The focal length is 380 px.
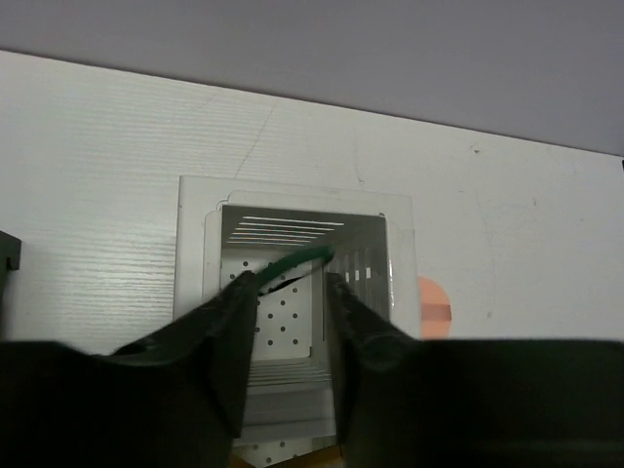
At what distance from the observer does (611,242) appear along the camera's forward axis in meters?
0.41

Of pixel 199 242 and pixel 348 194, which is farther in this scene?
pixel 348 194

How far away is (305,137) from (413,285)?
18.5cm

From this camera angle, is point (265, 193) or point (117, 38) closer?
point (265, 193)

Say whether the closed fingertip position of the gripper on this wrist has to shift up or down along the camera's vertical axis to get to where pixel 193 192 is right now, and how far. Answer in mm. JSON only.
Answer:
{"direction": "up", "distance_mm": 35}

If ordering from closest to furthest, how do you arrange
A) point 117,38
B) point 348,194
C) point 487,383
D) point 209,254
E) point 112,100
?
point 487,383
point 209,254
point 348,194
point 117,38
point 112,100

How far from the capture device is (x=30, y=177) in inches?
9.95

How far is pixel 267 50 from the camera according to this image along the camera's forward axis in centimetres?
26.7

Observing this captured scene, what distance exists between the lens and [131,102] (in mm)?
282

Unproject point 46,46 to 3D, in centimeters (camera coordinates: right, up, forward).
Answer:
(-17.8, 13.2, 26.1)

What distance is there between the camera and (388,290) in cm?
17.2

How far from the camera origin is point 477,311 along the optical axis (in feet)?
1.11

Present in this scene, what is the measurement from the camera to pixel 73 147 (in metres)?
0.26

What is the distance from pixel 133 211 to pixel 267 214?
14.3 centimetres

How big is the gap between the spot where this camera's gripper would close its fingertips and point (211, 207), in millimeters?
44

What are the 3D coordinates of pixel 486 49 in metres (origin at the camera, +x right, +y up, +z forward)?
(0.126, 0.131, 0.264)

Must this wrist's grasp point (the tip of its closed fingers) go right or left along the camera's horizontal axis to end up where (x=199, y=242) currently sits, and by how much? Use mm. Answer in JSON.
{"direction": "left", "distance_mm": 36}

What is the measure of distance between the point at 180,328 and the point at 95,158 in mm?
227

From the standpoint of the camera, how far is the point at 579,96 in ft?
1.04

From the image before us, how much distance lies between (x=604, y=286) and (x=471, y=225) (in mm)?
171

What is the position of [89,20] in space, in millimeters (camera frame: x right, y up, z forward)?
(-136, 137, 240)

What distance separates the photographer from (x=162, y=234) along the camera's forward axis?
0.889 ft

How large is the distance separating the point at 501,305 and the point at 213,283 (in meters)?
0.29

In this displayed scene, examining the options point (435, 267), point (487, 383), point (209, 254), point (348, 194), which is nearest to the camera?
point (487, 383)

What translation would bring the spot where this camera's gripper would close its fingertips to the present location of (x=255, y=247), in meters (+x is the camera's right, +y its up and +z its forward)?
(-0.027, 0.011, 0.103)

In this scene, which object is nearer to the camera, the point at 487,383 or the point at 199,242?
the point at 487,383

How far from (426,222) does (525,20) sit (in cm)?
16.2
